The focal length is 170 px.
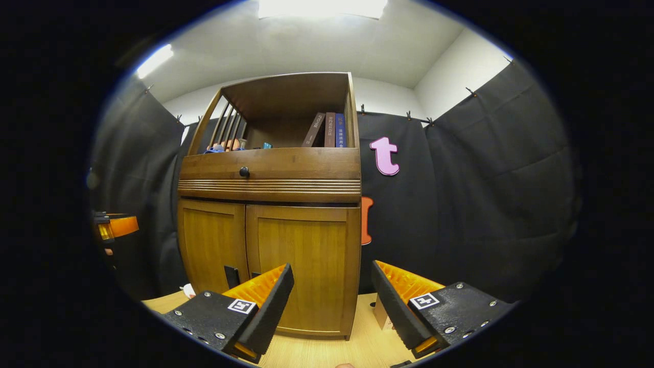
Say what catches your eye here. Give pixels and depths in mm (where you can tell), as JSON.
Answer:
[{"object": "dark handle", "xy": [231, 276], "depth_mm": 323}, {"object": "box", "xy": [382, 316]}]

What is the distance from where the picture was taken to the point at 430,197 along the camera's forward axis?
3.107 ft

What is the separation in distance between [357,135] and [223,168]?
1.287ft

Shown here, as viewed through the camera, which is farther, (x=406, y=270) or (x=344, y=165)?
(x=406, y=270)

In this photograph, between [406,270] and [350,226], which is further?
[406,270]

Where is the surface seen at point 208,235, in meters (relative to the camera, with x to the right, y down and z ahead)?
(-0.346, 0.156, 0.361)

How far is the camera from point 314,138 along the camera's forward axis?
0.652 metres

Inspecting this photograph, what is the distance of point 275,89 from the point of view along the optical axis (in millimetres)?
633

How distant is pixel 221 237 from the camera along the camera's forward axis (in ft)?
1.191

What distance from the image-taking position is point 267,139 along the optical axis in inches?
33.07

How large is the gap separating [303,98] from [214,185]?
640 mm

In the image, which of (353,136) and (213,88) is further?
(213,88)

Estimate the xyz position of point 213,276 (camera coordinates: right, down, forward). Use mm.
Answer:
(-352, 309, 338)

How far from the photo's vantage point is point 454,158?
0.842 meters

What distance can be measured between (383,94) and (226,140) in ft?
7.366

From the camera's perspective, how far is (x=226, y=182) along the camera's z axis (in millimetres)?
373

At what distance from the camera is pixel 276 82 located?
23.10 inches

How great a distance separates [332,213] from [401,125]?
43.82 inches
